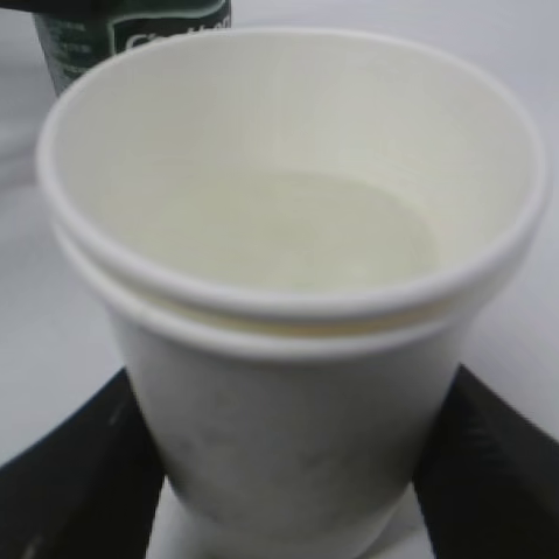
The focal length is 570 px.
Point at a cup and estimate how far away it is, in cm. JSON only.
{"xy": [290, 399], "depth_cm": 7.2}
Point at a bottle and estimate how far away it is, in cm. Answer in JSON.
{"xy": [166, 20], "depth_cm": 20.6}
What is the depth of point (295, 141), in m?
0.118
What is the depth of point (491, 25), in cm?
40.2
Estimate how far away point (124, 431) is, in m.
0.085
